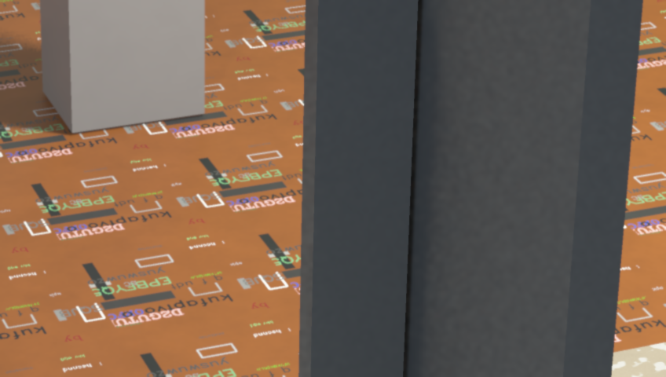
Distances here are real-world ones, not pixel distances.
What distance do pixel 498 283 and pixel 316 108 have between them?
15.8 cm

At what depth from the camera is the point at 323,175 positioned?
641 millimetres

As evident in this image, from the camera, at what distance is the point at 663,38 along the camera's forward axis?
135.21 inches

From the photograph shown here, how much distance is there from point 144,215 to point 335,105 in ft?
7.563

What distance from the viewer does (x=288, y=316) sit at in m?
2.720

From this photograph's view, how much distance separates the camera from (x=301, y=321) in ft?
2.330

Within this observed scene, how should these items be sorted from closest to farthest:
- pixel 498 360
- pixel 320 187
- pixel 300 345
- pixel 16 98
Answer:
pixel 498 360
pixel 320 187
pixel 300 345
pixel 16 98

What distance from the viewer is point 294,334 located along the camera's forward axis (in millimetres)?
2684

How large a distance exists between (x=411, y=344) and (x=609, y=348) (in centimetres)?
26.1

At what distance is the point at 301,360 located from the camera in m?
0.712

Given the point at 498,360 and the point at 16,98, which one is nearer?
the point at 498,360

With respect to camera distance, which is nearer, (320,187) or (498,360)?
(498,360)

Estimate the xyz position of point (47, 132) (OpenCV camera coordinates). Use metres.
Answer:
(-0.360, -0.071, 3.123)

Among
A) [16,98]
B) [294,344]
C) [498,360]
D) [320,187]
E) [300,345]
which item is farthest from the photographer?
[16,98]

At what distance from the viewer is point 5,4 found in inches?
137.53

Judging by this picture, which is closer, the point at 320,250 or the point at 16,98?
the point at 320,250

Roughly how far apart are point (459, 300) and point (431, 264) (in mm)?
60

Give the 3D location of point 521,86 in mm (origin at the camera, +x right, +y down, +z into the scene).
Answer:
(34, -19, 449)

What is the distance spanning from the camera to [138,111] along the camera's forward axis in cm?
313.7

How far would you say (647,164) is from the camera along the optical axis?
10.100ft

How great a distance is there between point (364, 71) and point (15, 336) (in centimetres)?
207.7

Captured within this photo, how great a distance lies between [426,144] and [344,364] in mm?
79

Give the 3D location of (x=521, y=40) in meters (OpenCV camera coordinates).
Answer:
(0.034, -0.027, 0.448)
